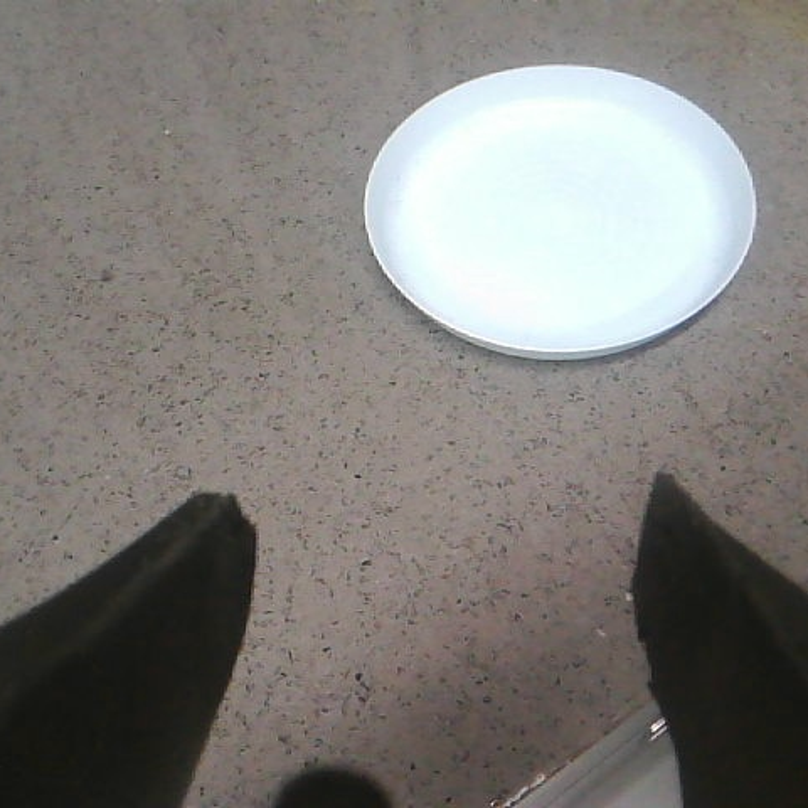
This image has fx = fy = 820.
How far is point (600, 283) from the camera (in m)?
0.381
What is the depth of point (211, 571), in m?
0.103
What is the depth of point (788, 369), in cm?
35.5
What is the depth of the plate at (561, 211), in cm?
38.3
